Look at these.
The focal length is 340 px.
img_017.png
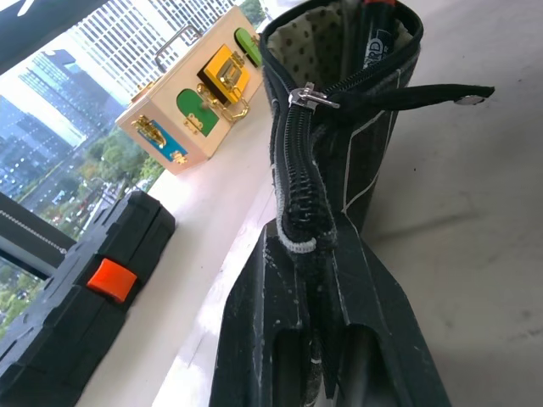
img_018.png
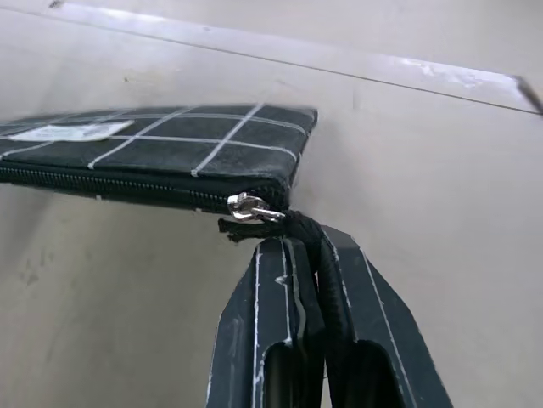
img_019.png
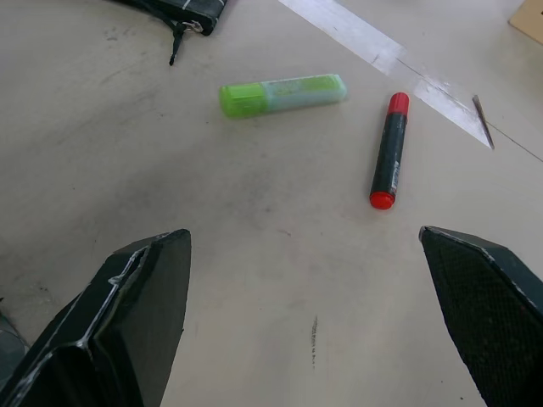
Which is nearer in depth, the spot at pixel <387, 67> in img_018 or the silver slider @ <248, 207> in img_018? The silver slider @ <248, 207> in img_018
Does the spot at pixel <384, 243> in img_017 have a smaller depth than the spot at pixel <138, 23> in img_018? Yes
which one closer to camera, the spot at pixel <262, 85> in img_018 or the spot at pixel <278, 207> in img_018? The spot at pixel <278, 207> in img_018
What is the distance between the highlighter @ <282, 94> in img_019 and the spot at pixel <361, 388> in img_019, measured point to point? 7.3 inches
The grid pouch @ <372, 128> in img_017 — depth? 4.4 inches
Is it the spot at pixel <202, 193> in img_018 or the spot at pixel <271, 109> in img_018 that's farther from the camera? The spot at pixel <271, 109> in img_018
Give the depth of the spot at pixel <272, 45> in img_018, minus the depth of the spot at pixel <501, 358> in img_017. 4.9 inches
